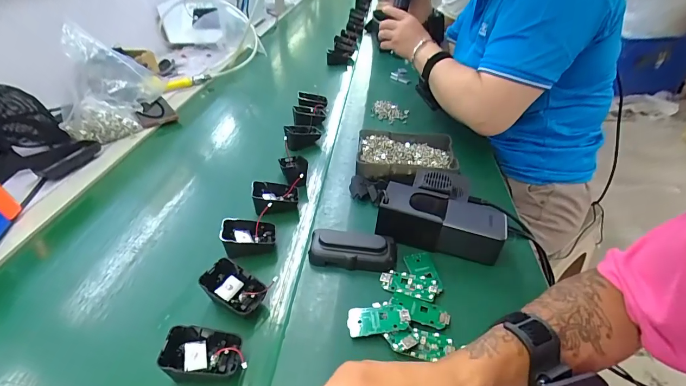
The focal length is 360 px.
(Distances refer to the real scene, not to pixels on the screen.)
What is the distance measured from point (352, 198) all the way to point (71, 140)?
0.62m

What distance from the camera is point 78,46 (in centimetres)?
66.6

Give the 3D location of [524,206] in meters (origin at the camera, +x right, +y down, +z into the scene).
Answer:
(0.359, 0.026, 0.707)

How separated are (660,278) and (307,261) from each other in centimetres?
34.2

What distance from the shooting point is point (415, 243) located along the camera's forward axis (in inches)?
18.55

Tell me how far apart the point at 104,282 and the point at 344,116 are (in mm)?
536

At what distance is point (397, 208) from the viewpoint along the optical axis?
17.74 inches

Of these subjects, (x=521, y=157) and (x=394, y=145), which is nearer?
(x=394, y=145)

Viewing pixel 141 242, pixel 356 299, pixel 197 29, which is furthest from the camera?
pixel 197 29

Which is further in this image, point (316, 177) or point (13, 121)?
point (13, 121)

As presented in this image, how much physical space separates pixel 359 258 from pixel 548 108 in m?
0.46

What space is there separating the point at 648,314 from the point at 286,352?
32.1cm

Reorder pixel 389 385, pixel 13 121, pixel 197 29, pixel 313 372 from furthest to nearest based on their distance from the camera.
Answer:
pixel 197 29 → pixel 13 121 → pixel 313 372 → pixel 389 385

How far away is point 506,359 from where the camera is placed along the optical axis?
10.68 inches

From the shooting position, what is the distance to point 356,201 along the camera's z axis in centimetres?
54.5

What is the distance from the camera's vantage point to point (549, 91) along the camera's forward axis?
60.6 cm

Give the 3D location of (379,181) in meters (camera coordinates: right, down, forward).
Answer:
(0.057, -0.017, 0.552)

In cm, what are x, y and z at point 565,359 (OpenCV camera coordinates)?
(18.6, 14.0, 30.0)

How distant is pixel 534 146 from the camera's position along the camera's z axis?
2.221 ft

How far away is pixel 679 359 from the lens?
0.30m

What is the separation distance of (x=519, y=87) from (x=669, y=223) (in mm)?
382

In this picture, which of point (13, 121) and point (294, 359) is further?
point (13, 121)

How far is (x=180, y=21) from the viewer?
129.8 cm
